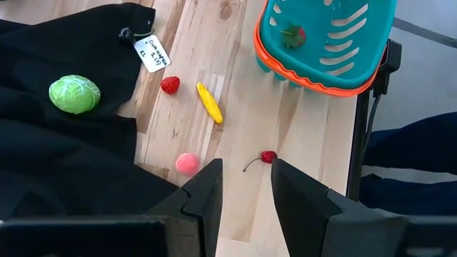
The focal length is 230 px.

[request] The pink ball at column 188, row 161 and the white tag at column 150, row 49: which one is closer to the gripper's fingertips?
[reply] The pink ball
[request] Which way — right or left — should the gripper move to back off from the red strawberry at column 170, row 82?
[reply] Right
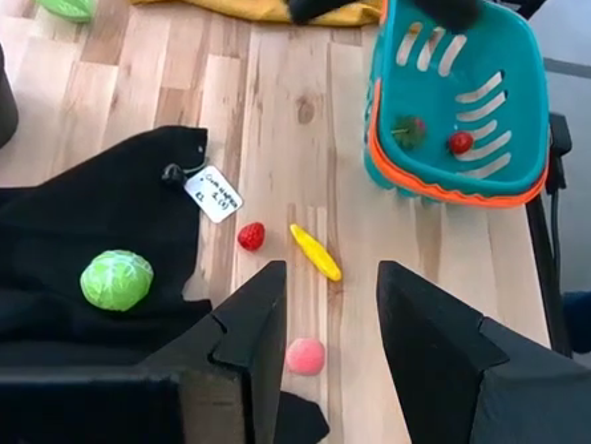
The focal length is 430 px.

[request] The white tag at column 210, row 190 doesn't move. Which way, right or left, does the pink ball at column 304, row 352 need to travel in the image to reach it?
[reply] Left
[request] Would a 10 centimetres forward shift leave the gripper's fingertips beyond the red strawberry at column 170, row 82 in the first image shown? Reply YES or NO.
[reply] NO
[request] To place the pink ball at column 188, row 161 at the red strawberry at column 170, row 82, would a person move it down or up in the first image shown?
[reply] Up
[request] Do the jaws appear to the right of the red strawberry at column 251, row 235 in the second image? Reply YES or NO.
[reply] YES
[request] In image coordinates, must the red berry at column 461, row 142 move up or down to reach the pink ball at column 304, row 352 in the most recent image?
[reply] Down
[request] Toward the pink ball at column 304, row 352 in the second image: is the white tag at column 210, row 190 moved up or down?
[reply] Down
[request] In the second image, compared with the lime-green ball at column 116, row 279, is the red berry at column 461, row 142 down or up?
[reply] Up
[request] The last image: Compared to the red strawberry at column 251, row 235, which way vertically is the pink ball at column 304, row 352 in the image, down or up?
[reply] Down
